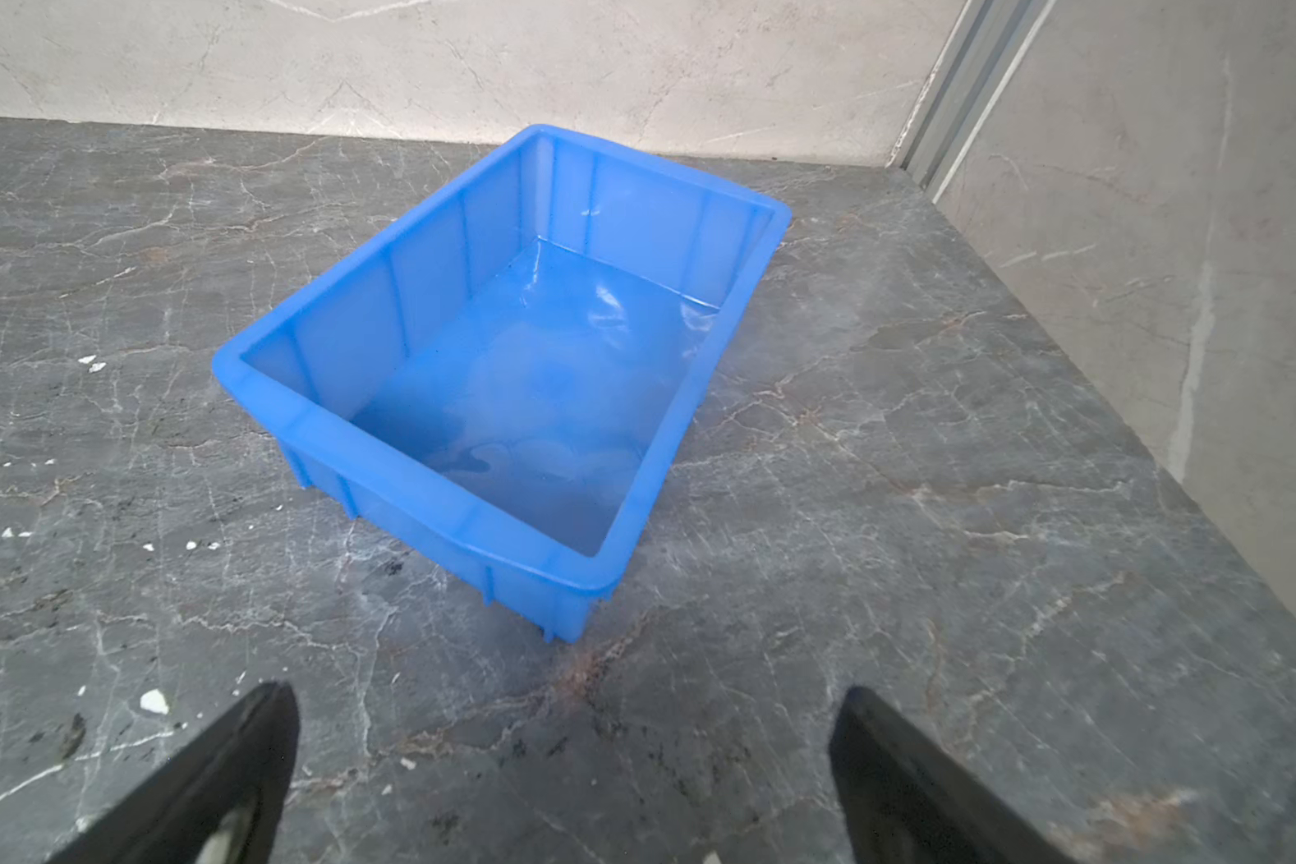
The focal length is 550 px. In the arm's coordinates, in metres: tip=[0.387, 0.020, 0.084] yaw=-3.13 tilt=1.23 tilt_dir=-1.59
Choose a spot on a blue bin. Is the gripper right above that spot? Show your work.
Blue bin: at (476, 381)
Where the gripper would land: (545, 798)
Error right in the picture: about -0.034 m
Error up in the picture: about 0.141 m
Picture right, in the arm's axes = (cos(yaw), sin(yaw)) = (cos(-3.13), sin(-3.13)) = (-1.000, -0.012)
Picture up, in the arm's axes = (-sin(yaw), cos(yaw)) = (0.012, -1.000)
Move = error right * picture right + error up * picture up = -0.034 * (-1.000, -0.012) + 0.141 * (0.012, -1.000) = (0.036, -0.141) m
Target = tip + move = (0.387, 0.020) + (0.036, -0.141) = (0.423, -0.121) m
Distance to move = sqrt(0.036^2 + (-0.141)^2) = 0.146 m
Lined up (within 0.02 m)? 0.146 >= 0.02, so no
